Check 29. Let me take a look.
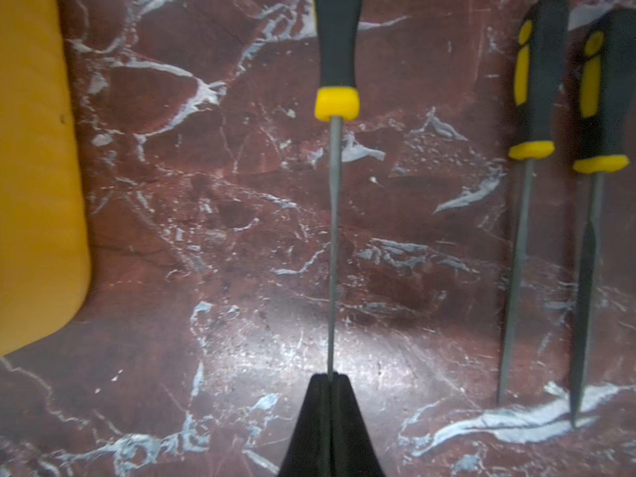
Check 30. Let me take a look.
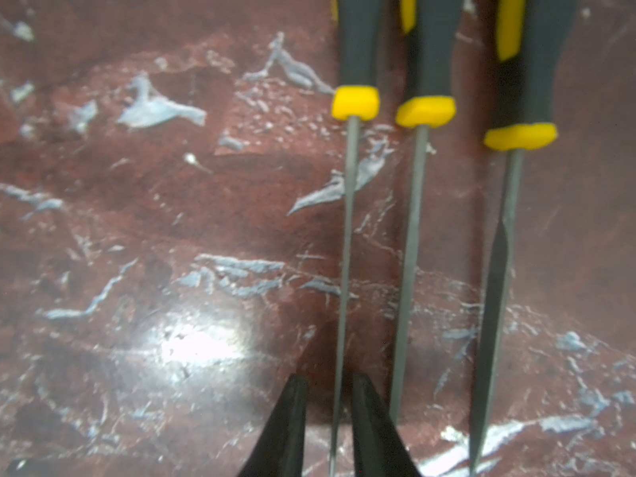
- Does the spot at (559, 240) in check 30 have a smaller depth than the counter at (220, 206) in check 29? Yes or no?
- yes
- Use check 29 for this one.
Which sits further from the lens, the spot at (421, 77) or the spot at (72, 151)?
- the spot at (72, 151)
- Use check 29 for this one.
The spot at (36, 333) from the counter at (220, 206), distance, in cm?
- 11.9 cm
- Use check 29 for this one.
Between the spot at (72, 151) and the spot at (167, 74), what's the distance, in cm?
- 7.1 cm
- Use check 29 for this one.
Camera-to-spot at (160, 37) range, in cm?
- 16.0 cm
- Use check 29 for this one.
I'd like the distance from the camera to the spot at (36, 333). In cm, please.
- 15.4 cm
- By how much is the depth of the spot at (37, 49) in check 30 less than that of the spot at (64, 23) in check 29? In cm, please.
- 9.0 cm
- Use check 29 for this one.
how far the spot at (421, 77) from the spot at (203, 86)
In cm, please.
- 12.1 cm
